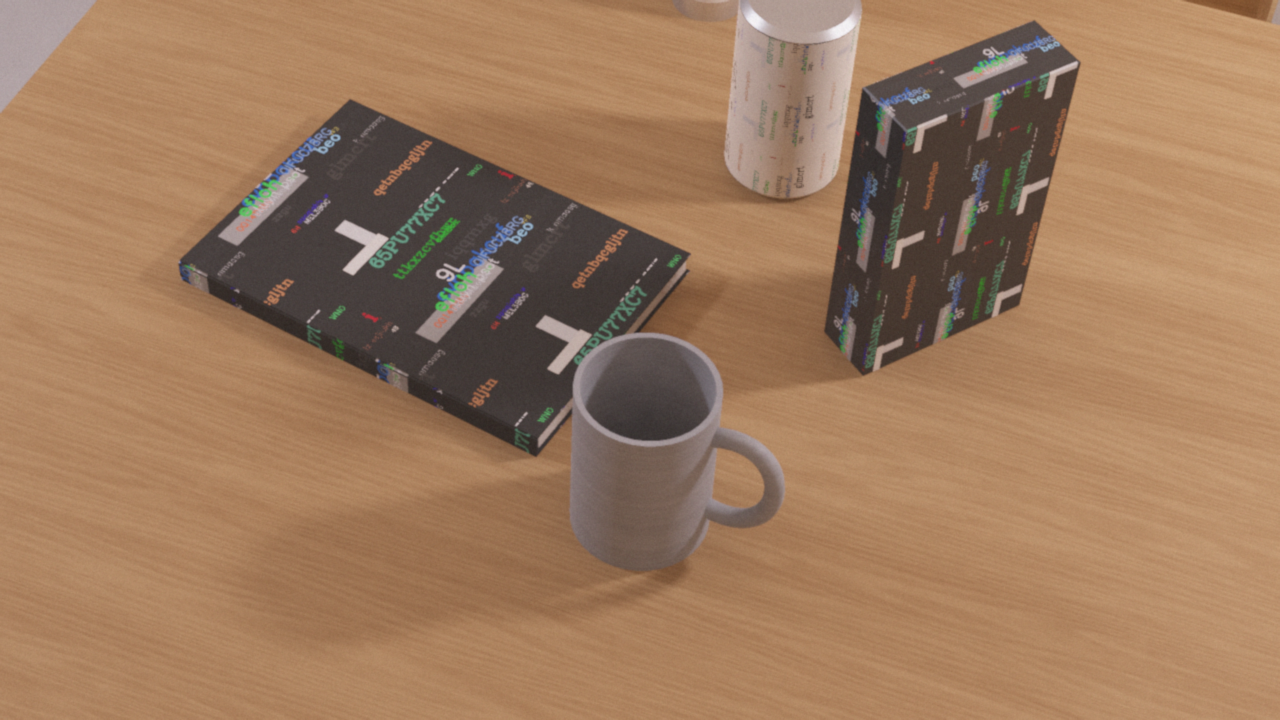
The can at pixel (x=790, y=93) has a depth from the camera of 1166 millimeters.
Comparing the mug at pixel (x=654, y=481) and the book at pixel (x=436, y=271), the more distant object is the book.
In camera coordinates, the spot at (x=578, y=458) has a depth of 1020 millimeters.
Measured from the camera, the box at pixel (x=947, y=193) is 1067 millimeters away.
The book at pixel (x=436, y=271) and the box at pixel (x=947, y=193) are 281 millimeters apart.
The camera is separated from the spot at (x=1221, y=340) by 1172 millimeters.
